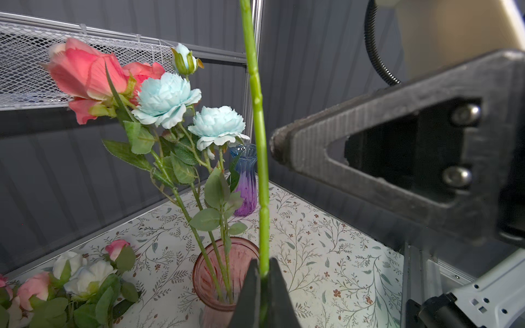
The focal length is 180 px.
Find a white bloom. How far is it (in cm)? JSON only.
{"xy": [82, 285], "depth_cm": 35.4}
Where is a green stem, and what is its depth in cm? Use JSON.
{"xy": [265, 219], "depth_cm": 8.2}
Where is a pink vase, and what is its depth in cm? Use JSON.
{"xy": [219, 311], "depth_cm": 21.2}
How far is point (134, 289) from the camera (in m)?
0.39
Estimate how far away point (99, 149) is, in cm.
47.7
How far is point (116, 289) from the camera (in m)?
0.37
